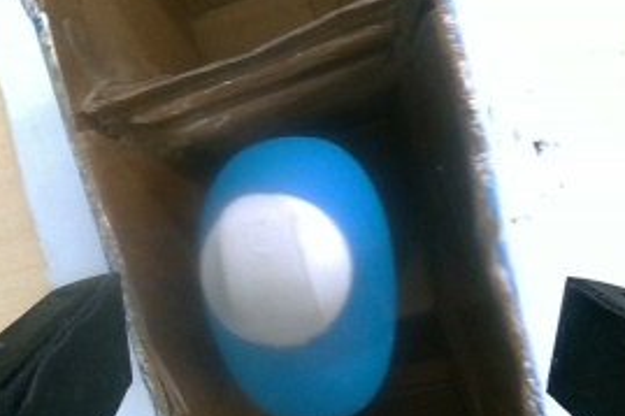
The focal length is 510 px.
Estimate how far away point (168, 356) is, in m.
0.15
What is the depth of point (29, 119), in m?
0.33
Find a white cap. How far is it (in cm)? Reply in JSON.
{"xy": [296, 273], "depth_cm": 10.2}
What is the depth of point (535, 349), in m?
0.29
